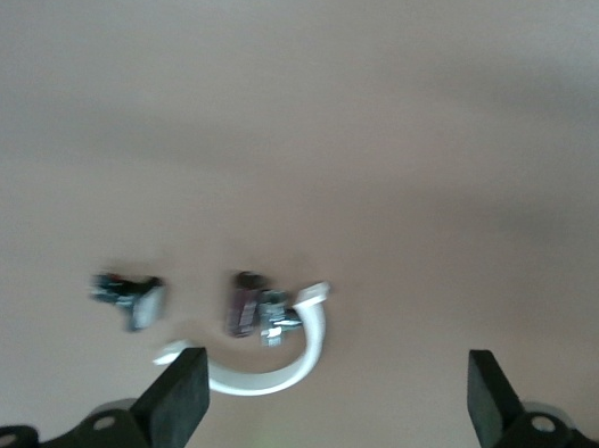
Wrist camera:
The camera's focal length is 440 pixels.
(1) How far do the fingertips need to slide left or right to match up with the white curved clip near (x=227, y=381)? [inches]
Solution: 5.6 inches left
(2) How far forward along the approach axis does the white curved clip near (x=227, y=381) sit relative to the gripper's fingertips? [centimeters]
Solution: 30.1 centimeters
